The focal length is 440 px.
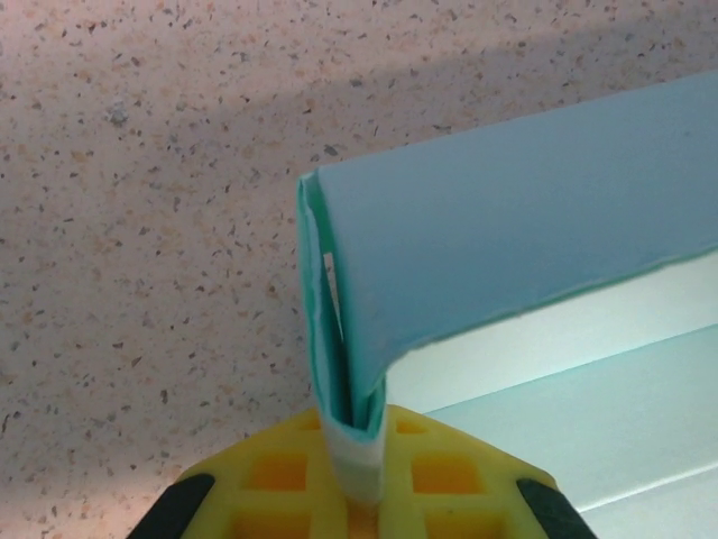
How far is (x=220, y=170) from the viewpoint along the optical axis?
0.146m

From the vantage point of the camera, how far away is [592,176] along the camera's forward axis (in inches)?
3.49

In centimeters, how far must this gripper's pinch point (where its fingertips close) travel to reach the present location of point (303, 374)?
5.2

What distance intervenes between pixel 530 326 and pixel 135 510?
0.135 meters

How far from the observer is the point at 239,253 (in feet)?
0.473

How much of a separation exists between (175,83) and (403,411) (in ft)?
0.432

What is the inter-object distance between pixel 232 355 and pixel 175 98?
89mm

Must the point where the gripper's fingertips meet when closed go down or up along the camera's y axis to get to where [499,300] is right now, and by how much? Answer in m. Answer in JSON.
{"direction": "up", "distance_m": 0.029}

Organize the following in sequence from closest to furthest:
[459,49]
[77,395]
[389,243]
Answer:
[389,243]
[77,395]
[459,49]

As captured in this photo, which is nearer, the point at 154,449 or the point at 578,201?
the point at 578,201

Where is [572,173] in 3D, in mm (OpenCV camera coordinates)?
(44, -20, 90)

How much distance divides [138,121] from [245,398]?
98 mm

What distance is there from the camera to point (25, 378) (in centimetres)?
13.5

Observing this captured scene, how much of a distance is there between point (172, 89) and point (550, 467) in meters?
0.175

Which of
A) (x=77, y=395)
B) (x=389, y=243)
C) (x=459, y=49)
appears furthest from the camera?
(x=459, y=49)

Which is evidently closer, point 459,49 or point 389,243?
point 389,243

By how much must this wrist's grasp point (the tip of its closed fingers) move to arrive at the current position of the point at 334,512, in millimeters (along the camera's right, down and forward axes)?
(-4, -3, -38)

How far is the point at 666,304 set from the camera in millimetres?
143

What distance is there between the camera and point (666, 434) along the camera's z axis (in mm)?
138

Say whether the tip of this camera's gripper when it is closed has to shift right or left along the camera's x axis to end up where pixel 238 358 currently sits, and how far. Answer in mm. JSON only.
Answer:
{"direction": "left", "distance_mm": 40}

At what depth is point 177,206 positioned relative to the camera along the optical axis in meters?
0.144

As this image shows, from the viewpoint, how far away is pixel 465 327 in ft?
0.211

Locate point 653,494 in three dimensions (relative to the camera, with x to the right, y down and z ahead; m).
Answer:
(0.094, 0.072, 0.138)

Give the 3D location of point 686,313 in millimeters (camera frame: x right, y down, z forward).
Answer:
(111, 15, 147)

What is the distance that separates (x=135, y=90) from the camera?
147mm

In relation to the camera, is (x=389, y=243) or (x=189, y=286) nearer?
(x=389, y=243)

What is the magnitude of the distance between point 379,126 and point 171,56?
0.248 feet
